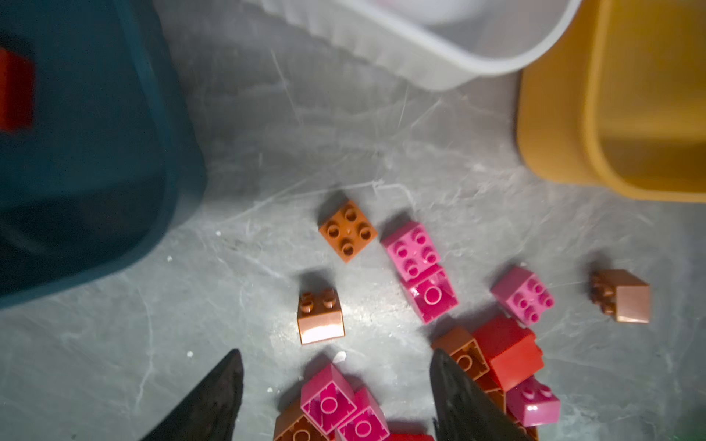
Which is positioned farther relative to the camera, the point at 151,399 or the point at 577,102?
the point at 151,399

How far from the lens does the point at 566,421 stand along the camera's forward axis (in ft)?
0.804

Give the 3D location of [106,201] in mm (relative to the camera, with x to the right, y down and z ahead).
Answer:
(-163, -13, 170)

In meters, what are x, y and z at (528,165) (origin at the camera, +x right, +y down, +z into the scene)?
(0.148, -0.042, 0.195)

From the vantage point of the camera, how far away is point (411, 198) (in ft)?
0.657

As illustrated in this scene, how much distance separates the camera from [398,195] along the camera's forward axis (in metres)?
0.199

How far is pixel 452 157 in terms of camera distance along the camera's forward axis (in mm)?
199

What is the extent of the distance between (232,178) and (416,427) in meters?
0.261

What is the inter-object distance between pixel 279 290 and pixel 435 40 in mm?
182

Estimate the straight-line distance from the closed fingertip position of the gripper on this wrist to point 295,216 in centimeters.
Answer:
11.6

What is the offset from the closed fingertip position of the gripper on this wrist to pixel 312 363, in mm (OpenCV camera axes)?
(-26, 62, 114)

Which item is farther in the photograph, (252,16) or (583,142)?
(252,16)

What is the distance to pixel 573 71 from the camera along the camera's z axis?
5.43 inches

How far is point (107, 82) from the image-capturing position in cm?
16.1

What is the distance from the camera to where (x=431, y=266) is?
0.623 feet

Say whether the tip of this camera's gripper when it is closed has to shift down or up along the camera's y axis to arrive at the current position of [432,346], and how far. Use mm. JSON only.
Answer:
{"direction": "down", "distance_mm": 51}

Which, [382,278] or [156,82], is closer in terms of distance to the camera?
[156,82]

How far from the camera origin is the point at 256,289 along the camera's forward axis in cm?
19.5

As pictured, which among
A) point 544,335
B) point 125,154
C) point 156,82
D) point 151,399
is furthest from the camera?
point 544,335

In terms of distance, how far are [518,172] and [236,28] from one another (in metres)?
0.240

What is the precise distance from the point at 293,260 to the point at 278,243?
0.017m

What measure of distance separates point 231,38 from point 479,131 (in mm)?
196

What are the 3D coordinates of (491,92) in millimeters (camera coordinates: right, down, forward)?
(119, -97, 196)

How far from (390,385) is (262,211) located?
0.180 meters

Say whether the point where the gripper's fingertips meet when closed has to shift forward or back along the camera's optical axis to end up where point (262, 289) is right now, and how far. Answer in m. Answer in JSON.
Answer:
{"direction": "forward", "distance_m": 0.100}

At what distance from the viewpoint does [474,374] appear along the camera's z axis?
8.1 cm

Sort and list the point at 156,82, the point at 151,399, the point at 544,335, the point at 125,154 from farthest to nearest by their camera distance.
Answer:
1. the point at 544,335
2. the point at 151,399
3. the point at 125,154
4. the point at 156,82
